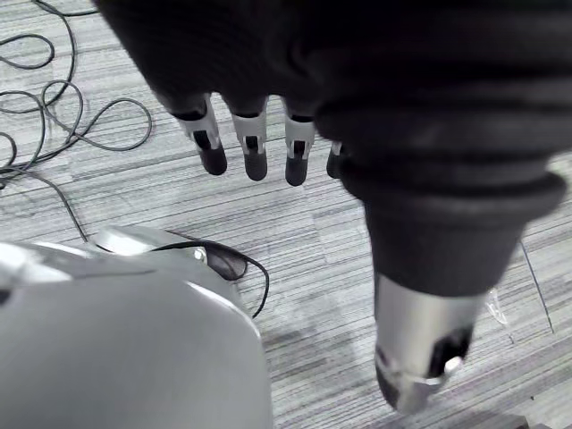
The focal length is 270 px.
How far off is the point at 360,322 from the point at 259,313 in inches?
8.18

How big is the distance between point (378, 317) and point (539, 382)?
788 millimetres

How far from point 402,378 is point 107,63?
738 millimetres

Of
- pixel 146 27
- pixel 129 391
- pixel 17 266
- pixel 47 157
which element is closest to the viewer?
pixel 146 27

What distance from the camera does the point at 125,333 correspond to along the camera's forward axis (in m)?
0.147

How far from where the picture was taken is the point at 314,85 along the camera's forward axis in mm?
58

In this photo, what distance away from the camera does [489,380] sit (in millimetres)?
574

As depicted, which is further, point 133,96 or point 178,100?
point 133,96

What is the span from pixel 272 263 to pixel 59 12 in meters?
0.695

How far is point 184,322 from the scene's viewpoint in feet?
0.575

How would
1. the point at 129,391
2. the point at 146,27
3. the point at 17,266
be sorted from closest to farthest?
1. the point at 146,27
2. the point at 129,391
3. the point at 17,266

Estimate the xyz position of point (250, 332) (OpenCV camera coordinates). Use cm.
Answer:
(-2.5, 6.5, 15.9)

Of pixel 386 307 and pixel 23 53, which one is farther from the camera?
pixel 23 53

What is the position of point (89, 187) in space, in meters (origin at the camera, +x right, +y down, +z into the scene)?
(-0.393, -0.069, 0.522)

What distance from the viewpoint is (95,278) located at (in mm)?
177

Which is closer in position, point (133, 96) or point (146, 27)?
point (146, 27)

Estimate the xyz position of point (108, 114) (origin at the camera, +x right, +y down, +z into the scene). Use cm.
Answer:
(-37.3, -21.7, 54.6)

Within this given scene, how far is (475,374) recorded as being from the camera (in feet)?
1.877

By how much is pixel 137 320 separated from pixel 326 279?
436 millimetres

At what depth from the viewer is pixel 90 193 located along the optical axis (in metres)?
0.521

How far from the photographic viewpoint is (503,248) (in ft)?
0.172

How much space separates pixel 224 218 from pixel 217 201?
0.038 metres

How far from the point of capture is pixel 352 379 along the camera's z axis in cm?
53.7
